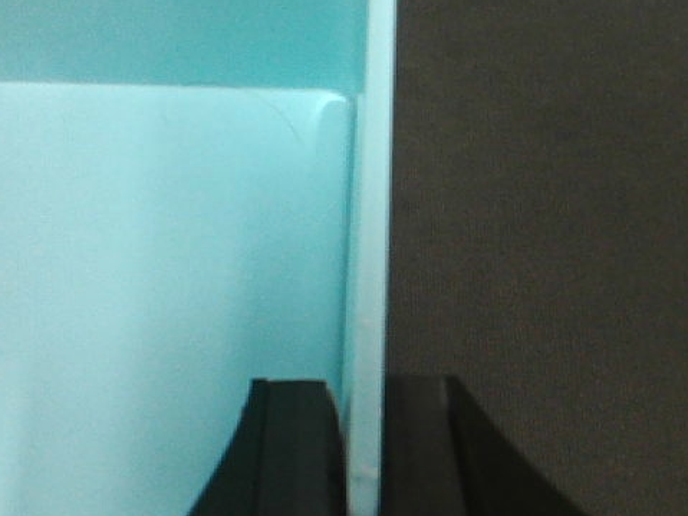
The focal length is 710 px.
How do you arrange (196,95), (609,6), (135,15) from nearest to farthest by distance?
(135,15)
(196,95)
(609,6)

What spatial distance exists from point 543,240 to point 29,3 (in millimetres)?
292

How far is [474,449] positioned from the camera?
9.4cm

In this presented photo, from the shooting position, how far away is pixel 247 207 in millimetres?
219

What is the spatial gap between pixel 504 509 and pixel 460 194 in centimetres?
33.1

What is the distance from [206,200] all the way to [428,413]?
13.1 centimetres

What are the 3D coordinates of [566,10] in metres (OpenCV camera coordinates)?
(0.150, -0.167, 0.481)

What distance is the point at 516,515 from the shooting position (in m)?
0.08

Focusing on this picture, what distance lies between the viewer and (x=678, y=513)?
1.125ft

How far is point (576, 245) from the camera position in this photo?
15.95 inches

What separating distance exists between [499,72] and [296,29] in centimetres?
28.0

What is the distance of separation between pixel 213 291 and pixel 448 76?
11.35 inches

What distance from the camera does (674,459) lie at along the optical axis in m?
0.35

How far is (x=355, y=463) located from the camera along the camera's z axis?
0.09 metres

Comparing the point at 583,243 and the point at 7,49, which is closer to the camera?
the point at 7,49

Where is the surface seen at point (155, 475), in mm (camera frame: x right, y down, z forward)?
(-53, 62, 208)

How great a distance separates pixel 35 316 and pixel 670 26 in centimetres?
44.2

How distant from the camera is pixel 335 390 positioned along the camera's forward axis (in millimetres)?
218

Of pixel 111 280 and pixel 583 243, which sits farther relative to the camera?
pixel 583 243

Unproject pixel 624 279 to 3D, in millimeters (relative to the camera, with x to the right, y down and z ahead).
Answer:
(154, 12, 396)

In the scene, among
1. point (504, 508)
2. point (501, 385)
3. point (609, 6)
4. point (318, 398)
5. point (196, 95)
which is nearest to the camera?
point (504, 508)

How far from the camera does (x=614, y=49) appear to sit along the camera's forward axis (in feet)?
1.54
